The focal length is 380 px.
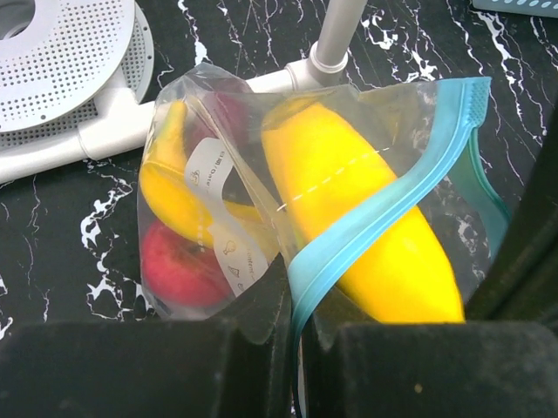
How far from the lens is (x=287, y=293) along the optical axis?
0.322 feet

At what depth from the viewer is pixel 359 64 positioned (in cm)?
38.2

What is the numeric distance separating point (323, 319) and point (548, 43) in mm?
491

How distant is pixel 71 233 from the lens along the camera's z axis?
0.333 meters

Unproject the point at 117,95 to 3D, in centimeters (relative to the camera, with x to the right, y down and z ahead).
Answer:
(-13.4, -9.5, 32.3)

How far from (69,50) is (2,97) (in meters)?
0.057

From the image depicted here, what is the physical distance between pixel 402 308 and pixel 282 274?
0.036m

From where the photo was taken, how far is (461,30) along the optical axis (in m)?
0.399

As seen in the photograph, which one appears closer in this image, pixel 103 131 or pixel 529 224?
pixel 529 224

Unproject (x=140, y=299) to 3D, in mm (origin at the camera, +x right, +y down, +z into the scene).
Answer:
(-117, 77, 328)

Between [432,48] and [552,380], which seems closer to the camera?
[552,380]

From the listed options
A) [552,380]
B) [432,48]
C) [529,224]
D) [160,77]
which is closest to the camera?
[552,380]

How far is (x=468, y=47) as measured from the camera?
396 mm

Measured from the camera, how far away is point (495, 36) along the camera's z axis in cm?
40.2

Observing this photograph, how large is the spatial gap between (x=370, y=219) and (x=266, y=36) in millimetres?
324

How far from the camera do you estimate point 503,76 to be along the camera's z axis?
0.395 metres

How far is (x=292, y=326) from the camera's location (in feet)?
0.262
